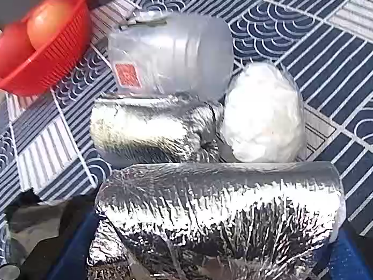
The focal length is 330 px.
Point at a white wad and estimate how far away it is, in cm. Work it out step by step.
Pixel: (265, 116)
Endpoints: (222, 112), (304, 112)
Size in pixels = 304 - 222 = 82 px
Physical size ≈ 4.4 cm
Distance from the camera = focal length × physical size / size in pixels = 330 × 4.4 / 82 = 17.7 cm
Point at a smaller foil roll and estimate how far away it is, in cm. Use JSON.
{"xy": [146, 132], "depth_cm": 18.7}
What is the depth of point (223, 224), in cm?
9.6
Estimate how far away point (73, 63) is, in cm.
36.8
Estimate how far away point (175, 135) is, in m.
0.18
